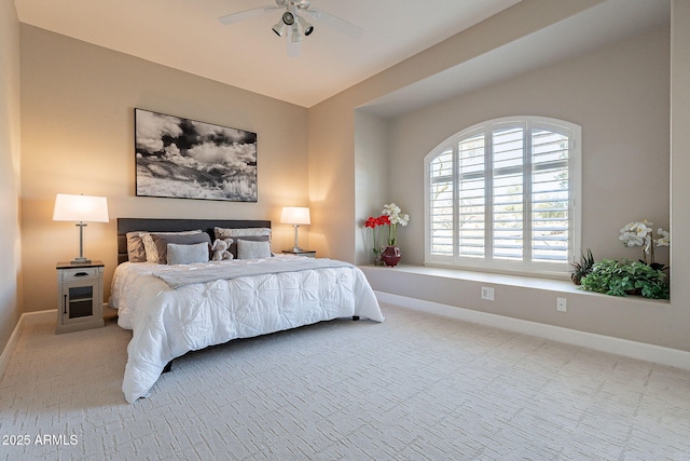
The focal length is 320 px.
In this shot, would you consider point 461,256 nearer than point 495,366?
No

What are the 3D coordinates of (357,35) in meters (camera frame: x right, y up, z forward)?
(0.11, 1.75, 2.90)

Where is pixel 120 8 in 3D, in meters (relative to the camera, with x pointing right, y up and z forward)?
(-2.12, 2.09, 3.05)

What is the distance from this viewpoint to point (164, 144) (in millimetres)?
4102

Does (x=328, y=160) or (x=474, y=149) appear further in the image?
(x=328, y=160)

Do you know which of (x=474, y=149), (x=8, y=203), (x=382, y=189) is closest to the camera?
(x=8, y=203)

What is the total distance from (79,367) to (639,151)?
4.98 m

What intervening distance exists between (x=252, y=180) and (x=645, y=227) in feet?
15.0

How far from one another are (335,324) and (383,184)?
2532 millimetres

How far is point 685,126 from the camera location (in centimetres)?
233

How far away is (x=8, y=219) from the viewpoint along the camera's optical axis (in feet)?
8.64

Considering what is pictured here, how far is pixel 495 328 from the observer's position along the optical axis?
331 centimetres

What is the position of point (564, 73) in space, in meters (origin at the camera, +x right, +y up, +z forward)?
(2.31, 1.65, 3.42)

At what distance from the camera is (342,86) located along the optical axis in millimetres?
4824

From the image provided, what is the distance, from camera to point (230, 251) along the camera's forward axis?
13.6 ft

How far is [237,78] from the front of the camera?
4488 mm

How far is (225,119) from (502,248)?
13.5 feet

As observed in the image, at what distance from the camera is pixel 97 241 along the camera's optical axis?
3.72m

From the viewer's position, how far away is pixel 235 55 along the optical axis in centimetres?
389

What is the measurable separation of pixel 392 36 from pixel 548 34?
1482 mm

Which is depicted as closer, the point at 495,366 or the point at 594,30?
the point at 495,366

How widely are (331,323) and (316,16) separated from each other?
2880 millimetres

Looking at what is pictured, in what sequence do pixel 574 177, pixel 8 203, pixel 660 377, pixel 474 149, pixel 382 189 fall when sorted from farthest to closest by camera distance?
pixel 382 189, pixel 474 149, pixel 574 177, pixel 8 203, pixel 660 377
